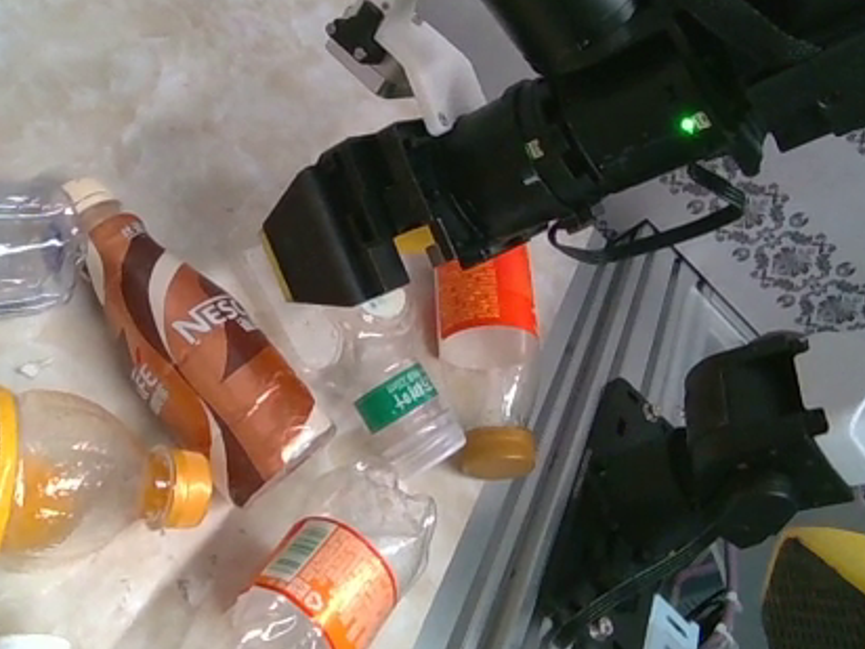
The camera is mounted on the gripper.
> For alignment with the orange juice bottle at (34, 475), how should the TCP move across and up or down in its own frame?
The in-plane displacement from the gripper axis to the orange juice bottle at (34, 475) amounts to 10.5 centimetres left and 11.0 centimetres down.
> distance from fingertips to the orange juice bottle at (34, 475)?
The orange juice bottle at (34, 475) is 20.8 centimetres away.
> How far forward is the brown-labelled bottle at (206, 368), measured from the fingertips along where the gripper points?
I'd say 21.3 centimetres.
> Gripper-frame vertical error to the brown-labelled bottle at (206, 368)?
The TCP, moving up or down in the gripper's frame to center on the brown-labelled bottle at (206, 368), needs to go 11.5 centimetres down.
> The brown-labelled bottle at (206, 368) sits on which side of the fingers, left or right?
My answer: left.
